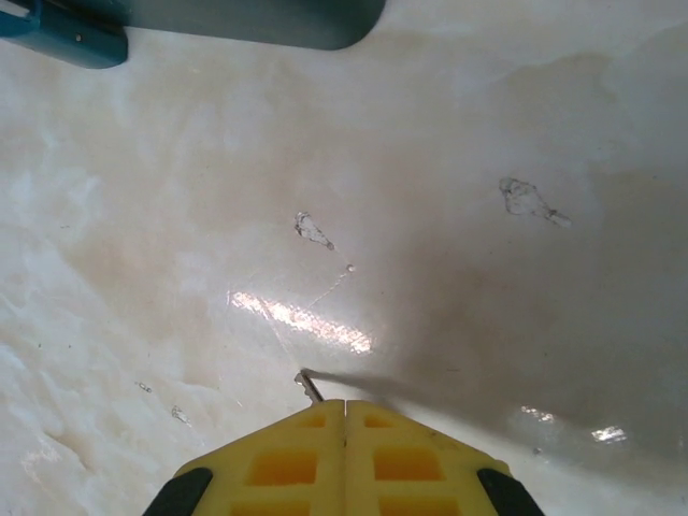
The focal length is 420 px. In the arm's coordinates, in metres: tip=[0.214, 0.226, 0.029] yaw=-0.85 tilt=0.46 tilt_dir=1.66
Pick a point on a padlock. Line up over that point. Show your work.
Padlock: pixel (247, 16)
Where the gripper would land: (375, 381)
Gap right in the image ≈ -0.022 m
Gap up in the image ≈ 0.086 m
Image right, in the arm's axes = (cos(yaw), sin(yaw)) = (cos(-0.85), sin(-0.85)) = (0.660, -0.751)
Image up, in the arm's axes = (-sin(yaw), cos(yaw)) = (0.751, 0.660)
Move = gap right · image right + gap up · image up = -0.022 · (0.660, -0.751) + 0.086 · (0.751, 0.660) = (0.050, 0.073) m
New position = tip + move = (0.214, 0.226) + (0.050, 0.073) = (0.264, 0.299) m
Distance to move = √(0.050² + 0.073²) = 0.088 m
Already lined up (within 0.02 m)? 0.088 ≥ 0.02, so no
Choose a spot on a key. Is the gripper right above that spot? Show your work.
Key: pixel (307, 384)
Where the gripper would land: (375, 381)
Gap right in the image ≈ -0.020 m
Gap up in the image ≈ -0.005 m
Image right, in the arm's axes = (cos(yaw), sin(yaw)) = (cos(-0.85), sin(-0.85)) = (0.660, -0.751)
Image up, in the arm's axes = (-sin(yaw), cos(yaw)) = (0.751, 0.660)
Move = gap right · image right + gap up · image up = -0.020 · (0.660, -0.751) + (-0.005) · (0.751, 0.660) = (-0.017, 0.012) m
New position = tip + move = (0.214, 0.226) + (-0.017, 0.012) = (0.197, 0.238) m
Distance to move = √((-0.017)² + 0.012²) = 0.021 m
Lined up (within 0.02 m)? 0.021 ≥ 0.02, so no
